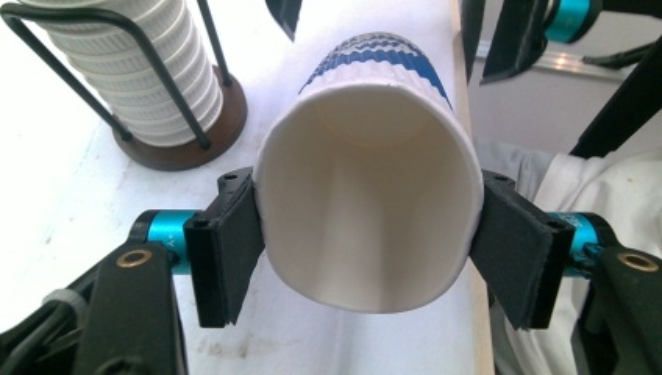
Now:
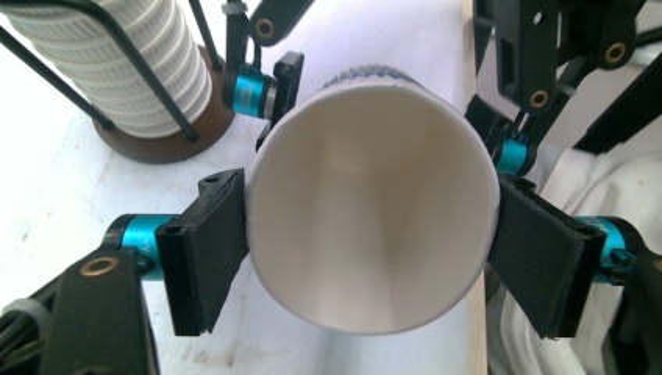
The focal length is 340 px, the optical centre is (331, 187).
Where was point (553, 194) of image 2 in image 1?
[548, 195]
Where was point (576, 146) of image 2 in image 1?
[569, 153]
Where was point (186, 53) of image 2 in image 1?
[201, 68]
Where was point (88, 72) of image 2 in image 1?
[115, 83]
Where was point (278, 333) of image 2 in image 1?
[289, 325]
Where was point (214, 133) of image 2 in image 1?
[226, 141]
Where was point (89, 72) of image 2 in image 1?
[116, 83]
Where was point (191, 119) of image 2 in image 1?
[205, 128]
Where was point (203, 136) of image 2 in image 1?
[215, 144]
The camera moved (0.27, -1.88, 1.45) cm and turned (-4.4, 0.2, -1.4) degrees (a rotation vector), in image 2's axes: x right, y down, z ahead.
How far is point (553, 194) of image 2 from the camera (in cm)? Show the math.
Same point in image 1: (548, 195)
Lens distortion: small
Corrected for the turn = (548, 195) rotated by (4.4, -0.2, 1.4) degrees = (547, 174)
Parallax in y = 174 − 194 = -20 px
Pixels from centre = 174 − 187 = -13 px
Depth = (focal length × move down − pixels from centre × move ahead) ÷ parallax = (340 × (-1.88) − (-13) × 1.45) ÷ (-20) = (-639.2 − (-18.85)) ÷ (-20) = -620.35 ÷ (-20) = 31.0 cm
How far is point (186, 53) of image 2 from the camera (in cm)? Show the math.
Same point in image 1: (201, 68)
Lens distortion: small
Corrected for the turn = (201, 68) rotated by (4.4, -0.2, 1.4) degrees = (199, 34)
Parallax in y = 34 − 53 = -19 px
Pixels from centre = 34 − 187 = -153 px
Depth = (focal length × move down − pixels from centre × move ahead) ÷ parallax = (340 × (-1.88) − (-153) × 1.45) ÷ (-19) = (-639.2 − (-221.85)) ÷ (-19) = -417.35 ÷ (-19) = 22.0 cm
